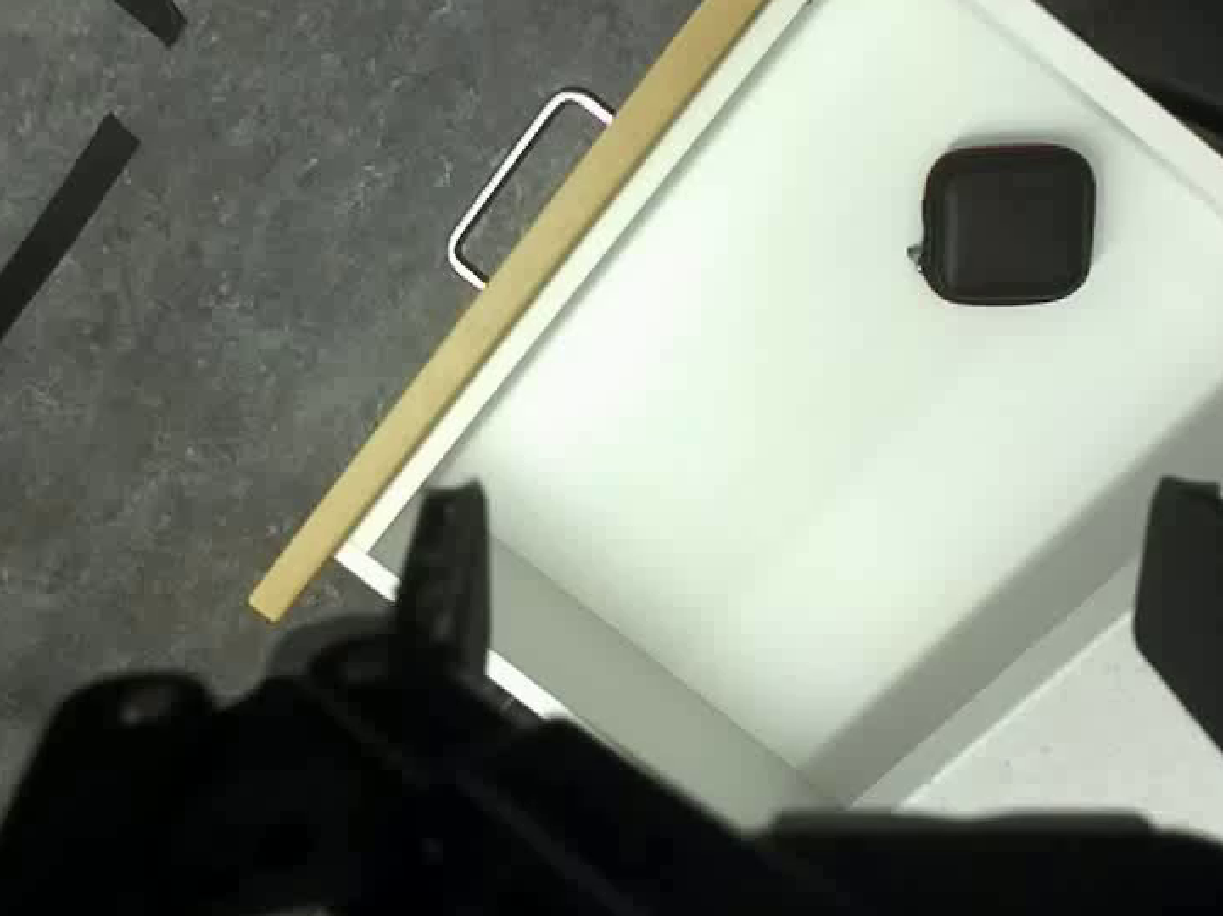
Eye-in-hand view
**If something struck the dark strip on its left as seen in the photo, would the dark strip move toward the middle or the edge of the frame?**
the middle

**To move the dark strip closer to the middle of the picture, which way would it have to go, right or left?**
right

